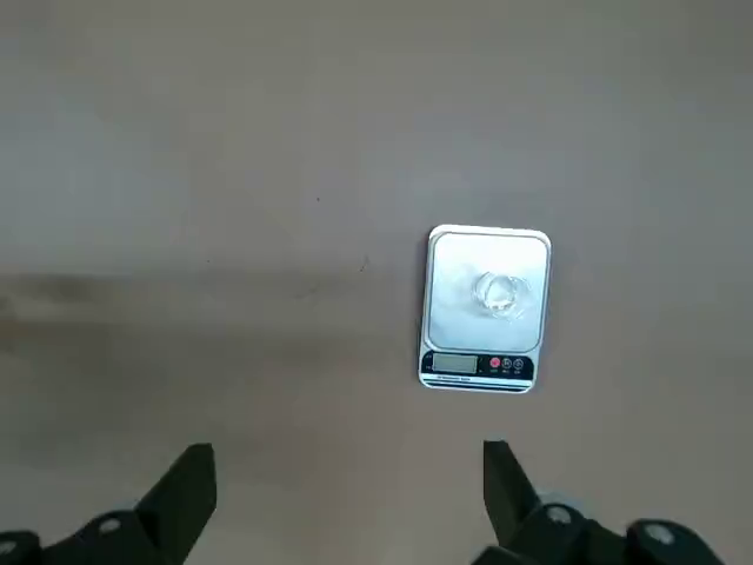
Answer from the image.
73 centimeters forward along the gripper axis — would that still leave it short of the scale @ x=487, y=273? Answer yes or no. No.
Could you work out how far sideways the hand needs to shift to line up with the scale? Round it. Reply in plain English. For the scale: 14 centimeters to the right.
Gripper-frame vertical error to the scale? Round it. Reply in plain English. Shift 2 centimeters up to line up.
